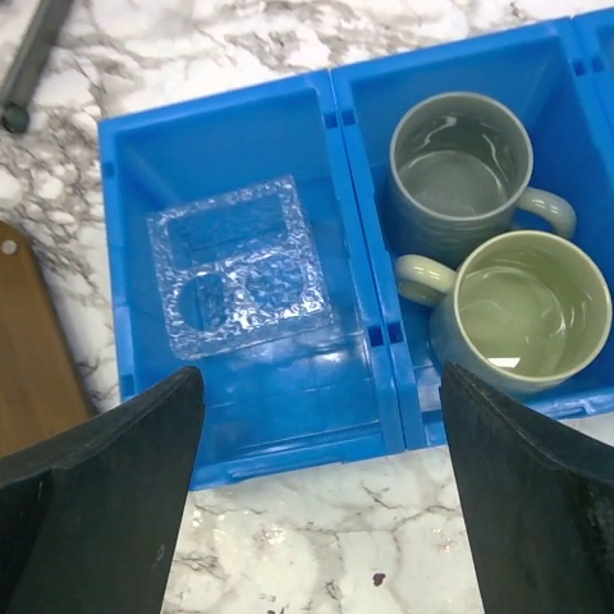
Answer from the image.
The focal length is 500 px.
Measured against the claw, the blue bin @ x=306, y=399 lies left.
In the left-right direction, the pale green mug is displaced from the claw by 0.140 metres to the right.
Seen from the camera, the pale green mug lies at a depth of 0.367 metres.
